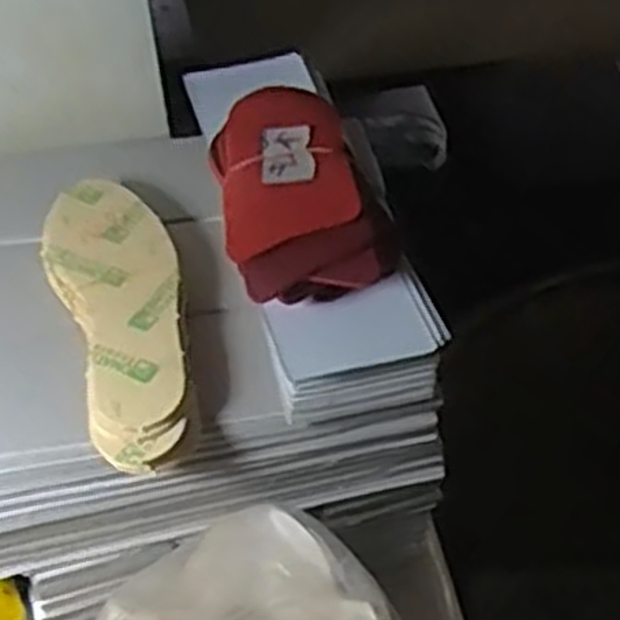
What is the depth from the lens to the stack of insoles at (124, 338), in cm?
61.9
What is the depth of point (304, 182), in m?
0.60
